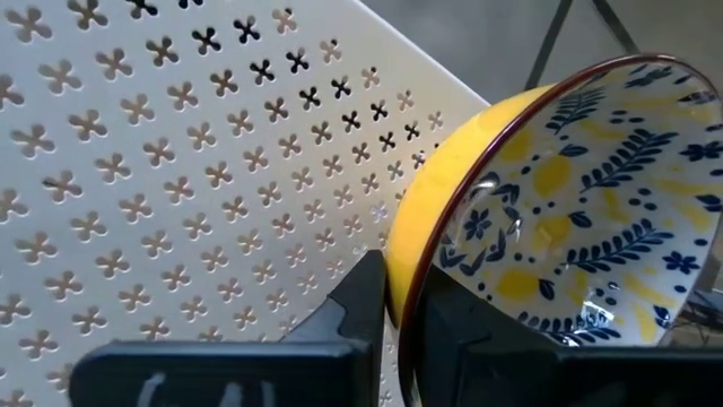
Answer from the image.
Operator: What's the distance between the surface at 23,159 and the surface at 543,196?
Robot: Approximately 19.1 centimetres.
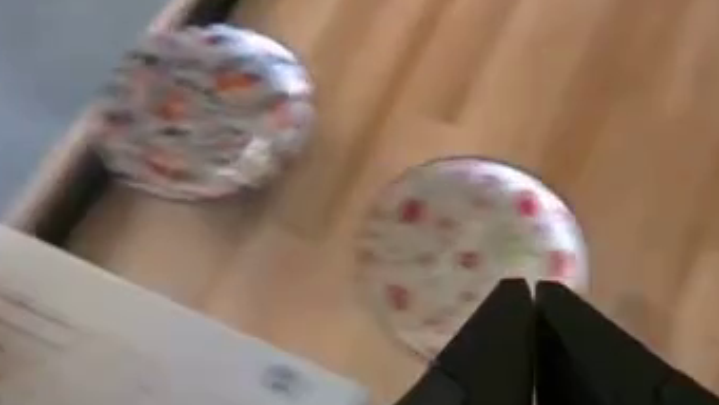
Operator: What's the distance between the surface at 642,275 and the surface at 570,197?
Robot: Approximately 6.8 centimetres.
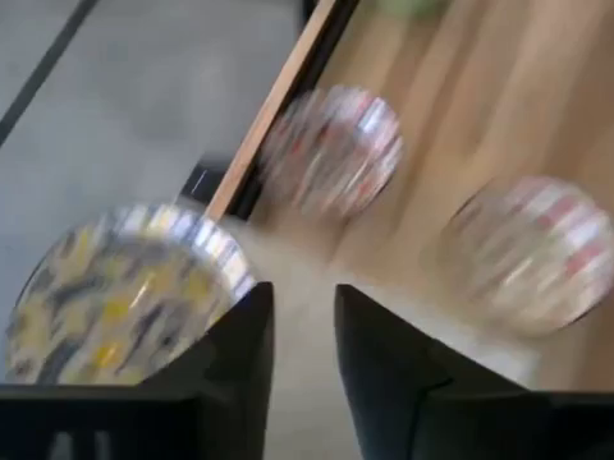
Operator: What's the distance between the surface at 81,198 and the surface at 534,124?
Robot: Approximately 140.3 centimetres.
